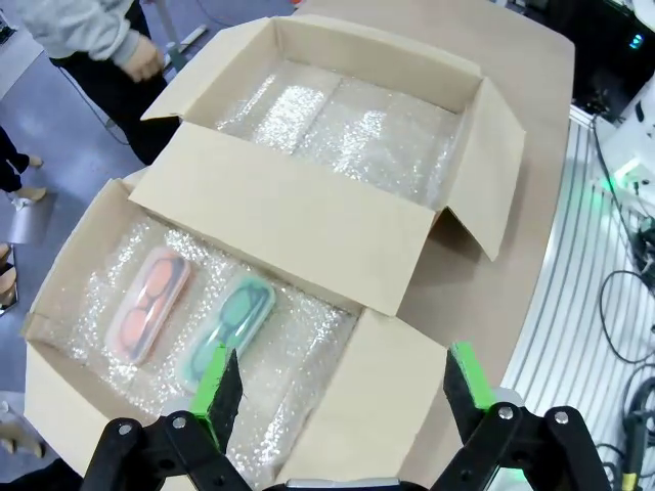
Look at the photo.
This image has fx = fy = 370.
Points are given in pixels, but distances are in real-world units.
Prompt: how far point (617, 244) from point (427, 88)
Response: 53.8 centimeters.

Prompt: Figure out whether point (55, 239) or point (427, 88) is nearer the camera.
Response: Point (427, 88).

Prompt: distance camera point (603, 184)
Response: 67.7 centimeters.

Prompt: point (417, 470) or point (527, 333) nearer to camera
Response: Point (417, 470).

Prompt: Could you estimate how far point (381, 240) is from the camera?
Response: 40.3 centimeters.

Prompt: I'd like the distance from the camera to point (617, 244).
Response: 63.3 centimeters.

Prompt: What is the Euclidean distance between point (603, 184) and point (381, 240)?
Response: 65.2 centimeters.

